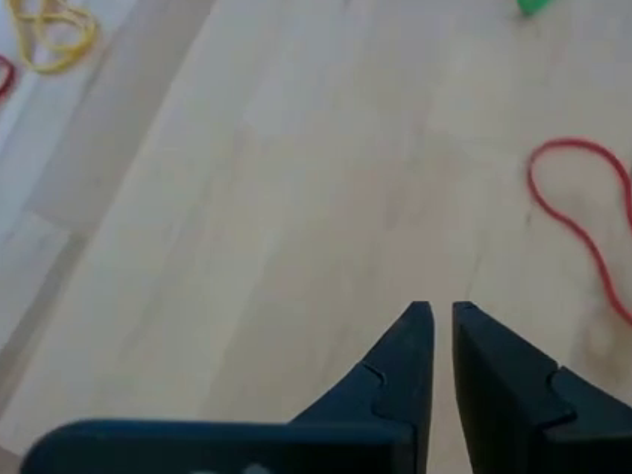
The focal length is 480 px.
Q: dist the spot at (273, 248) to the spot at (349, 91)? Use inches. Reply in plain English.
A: Straight line: 3.5 inches.
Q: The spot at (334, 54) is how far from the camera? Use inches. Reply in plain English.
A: Estimated at 10.0 inches.
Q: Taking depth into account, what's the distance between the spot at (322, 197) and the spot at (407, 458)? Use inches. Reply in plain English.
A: About 7.6 inches, straight-line.
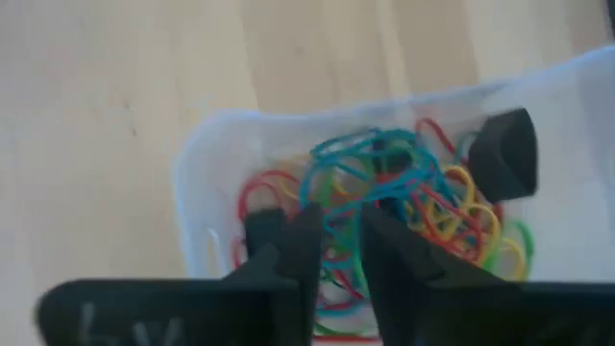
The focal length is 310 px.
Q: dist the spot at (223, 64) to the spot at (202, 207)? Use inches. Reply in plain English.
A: Straight line: 3.3 inches.
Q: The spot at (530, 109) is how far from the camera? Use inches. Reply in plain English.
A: Estimated at 7.9 inches.
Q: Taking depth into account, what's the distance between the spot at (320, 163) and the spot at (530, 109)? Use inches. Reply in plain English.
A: About 5.7 inches, straight-line.
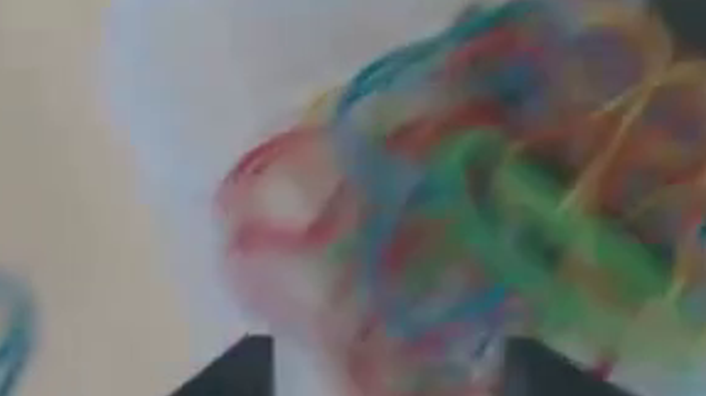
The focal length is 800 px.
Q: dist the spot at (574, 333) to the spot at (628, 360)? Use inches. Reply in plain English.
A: Straight line: 0.7 inches.
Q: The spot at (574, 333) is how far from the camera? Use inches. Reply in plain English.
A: Estimated at 8.8 inches.
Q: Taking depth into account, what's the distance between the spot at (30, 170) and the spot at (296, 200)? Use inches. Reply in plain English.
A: About 3.6 inches, straight-line.
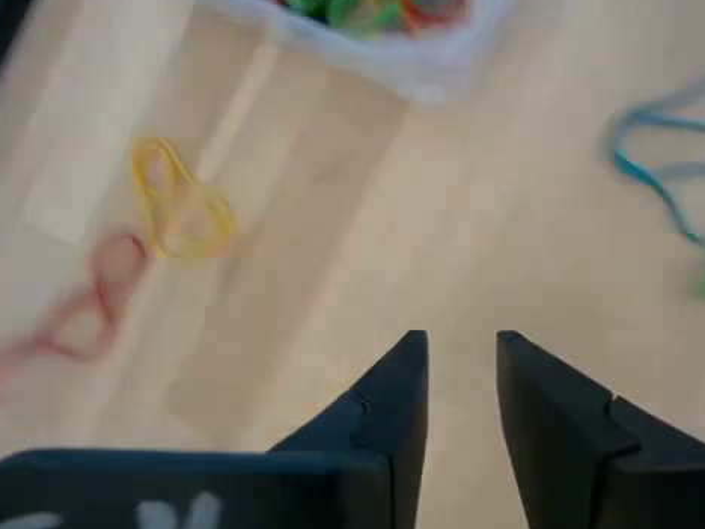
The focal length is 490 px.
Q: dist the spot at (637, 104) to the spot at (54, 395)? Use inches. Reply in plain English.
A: Straight line: 13.9 inches.
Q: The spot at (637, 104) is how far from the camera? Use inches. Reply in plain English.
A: Estimated at 8.9 inches.
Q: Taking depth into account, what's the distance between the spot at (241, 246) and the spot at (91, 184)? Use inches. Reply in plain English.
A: About 4.0 inches, straight-line.
